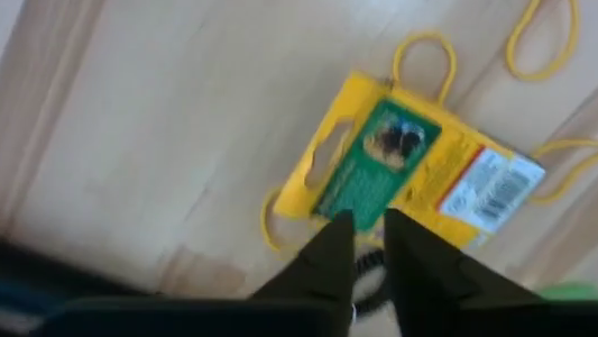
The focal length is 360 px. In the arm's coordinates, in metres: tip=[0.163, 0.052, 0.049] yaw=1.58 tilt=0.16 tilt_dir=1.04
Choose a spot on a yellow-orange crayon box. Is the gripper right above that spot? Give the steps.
Yellow-orange crayon box: at (408, 172)
Where the gripper would land: (347, 160)
Error right in the image ≈ 0.026 m
Error up in the image ≈ -0.006 m
Image right, in the arm's axes = (cos(yaw), sin(yaw)) = (cos(1.58), sin(1.58)) = (-0.009, 1.000)
Image up, in the arm's axes = (-sin(yaw), cos(yaw)) = (-1.000, -0.009)
Move = error right · image right + error up · image up = 0.026 · (-0.009, 1.000) + (-0.006) · (-1.000, -0.009) = (0.006, 0.026) m
New position = tip + move = (0.163, 0.052) + (0.006, 0.026) = (0.169, 0.078) m
Distance to move = √(0.006² + 0.026²) = 0.027 m
Lined up (within 0.02 m)? 0.027 ≥ 0.02, so no
